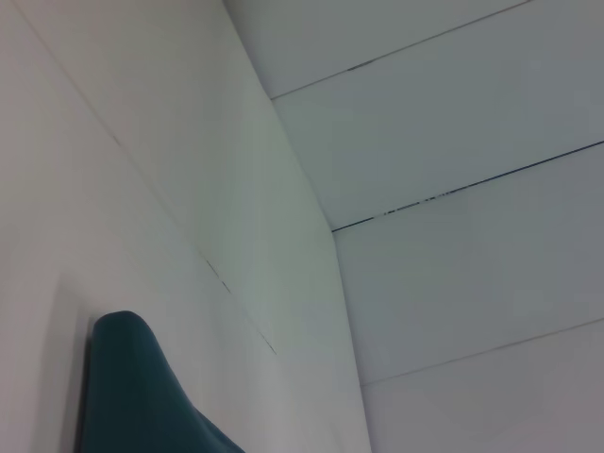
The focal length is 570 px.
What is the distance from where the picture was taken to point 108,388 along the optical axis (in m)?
0.271

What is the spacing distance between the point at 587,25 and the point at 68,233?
1.024 meters

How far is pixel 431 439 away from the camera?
3.211ft

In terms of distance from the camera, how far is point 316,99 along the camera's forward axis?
1.072 metres

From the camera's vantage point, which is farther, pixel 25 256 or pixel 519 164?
pixel 519 164

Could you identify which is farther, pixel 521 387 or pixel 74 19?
pixel 521 387

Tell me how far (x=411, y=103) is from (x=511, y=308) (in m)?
0.427

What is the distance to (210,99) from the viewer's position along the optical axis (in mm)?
677

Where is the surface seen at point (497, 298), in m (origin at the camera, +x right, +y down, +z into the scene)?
(0.380, 0.129, 1.092)

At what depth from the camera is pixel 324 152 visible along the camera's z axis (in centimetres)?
116.3

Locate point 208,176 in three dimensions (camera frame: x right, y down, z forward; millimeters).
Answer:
(-89, -54, 579)

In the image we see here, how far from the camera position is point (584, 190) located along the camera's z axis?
3.811 ft

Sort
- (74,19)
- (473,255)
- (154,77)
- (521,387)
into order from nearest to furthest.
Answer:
(74,19) < (154,77) < (521,387) < (473,255)

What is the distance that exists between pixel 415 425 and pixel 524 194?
1.742 feet

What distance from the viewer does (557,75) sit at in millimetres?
1093

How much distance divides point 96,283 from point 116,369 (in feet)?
0.210

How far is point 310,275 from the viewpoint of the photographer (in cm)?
92.3
